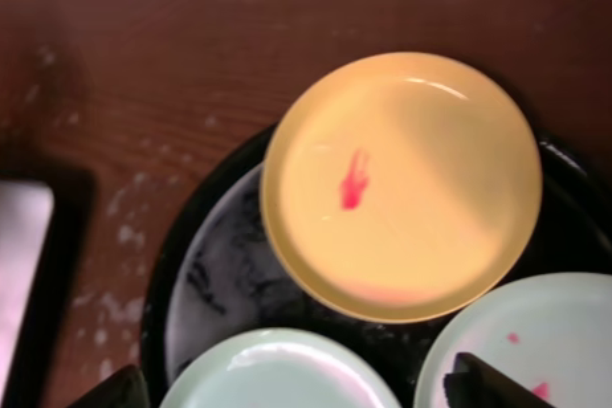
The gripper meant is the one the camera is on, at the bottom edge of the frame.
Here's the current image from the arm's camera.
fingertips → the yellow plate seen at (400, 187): 238 mm
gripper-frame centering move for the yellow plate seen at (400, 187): right: 80 mm / down: 24 mm
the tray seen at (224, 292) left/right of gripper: left
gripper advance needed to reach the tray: 223 mm
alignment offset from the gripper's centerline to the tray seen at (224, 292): left: 51 mm / down: 112 mm
